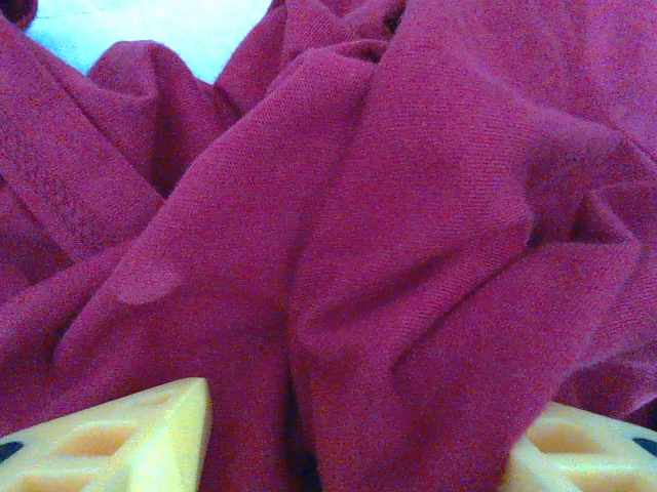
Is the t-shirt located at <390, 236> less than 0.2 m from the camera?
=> Yes.
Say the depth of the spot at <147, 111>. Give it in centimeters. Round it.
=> Roughly 10 cm.
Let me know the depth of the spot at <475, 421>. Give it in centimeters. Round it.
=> Roughly 7 cm.
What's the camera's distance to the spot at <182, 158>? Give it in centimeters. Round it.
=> Roughly 11 cm.
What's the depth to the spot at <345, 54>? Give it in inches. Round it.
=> Roughly 4 in.
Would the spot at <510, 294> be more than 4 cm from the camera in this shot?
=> Yes.
